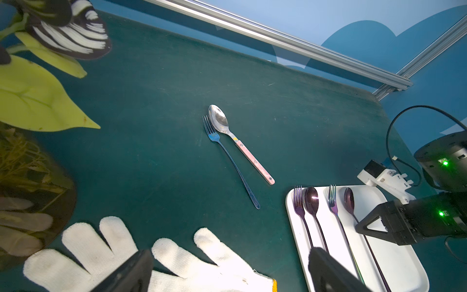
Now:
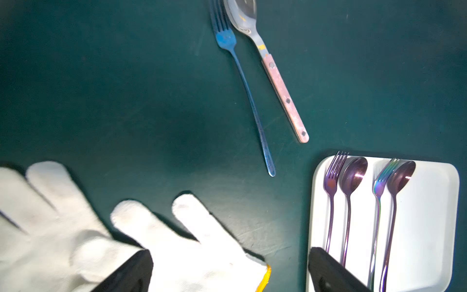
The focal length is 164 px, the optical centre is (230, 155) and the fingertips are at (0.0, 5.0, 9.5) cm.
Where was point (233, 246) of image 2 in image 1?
[243, 265]
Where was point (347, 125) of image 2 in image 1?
[295, 170]
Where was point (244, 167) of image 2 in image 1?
[238, 205]
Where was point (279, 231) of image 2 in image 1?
[274, 251]
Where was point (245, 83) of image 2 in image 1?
[229, 155]
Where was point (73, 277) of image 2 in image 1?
out of view
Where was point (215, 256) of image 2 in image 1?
[231, 276]
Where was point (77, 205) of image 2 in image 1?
[128, 244]
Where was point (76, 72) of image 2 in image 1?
[132, 162]
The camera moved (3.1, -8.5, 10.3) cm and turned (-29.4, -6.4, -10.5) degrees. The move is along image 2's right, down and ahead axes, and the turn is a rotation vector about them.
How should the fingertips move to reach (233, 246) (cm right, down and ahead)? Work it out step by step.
Same point in image 1: (243, 265)
Lens distortion: small
Without the rotation = (243, 265) rotated by (29.4, 6.4, 10.5) degrees = (248, 170)
Disparity in y = 170 - 246 = -76 px
Pixels from centre = 170 - 155 = 15 px
Depth = (focal length × move down - pixels from centre × move ahead) / disparity = (164 × (-8.5) - 15 × 10.3) / (-76) = (-1394 - 154.5) / (-76) = -1548.5 / (-76) = 20.4 cm
Right of the camera ≈ 0.3 cm
Down from the camera ≈ 10.6 cm
Offset = (right, down, depth) - fingertips = (0.3, 10.6, 20.4) - (0.0, 5.0, 9.5) = (0.3, 5.6, 10.9) cm
Between the fingers? no
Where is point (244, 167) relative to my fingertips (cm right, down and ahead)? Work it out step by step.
Same point in image 1: (238, 205)
Lens distortion: small, but non-square pixels can throw off triangulation
Estimated depth ≈ 21.2 cm
Right of the camera = (x - centre x) × depth / focal length = (244 - 230) × 21.2 / 164 = 1.8 cm
Down from the camera = (y - centre y) × depth / focal length = (167 - 155) × 21.2 / 164 = 1.6 cm
Offset = (right, down, depth) - fingertips = (1.8, 1.6, 21.2) - (0.0, 5.0, 9.5) = (1.8, -3.4, 11.7) cm
Between the fingers? no
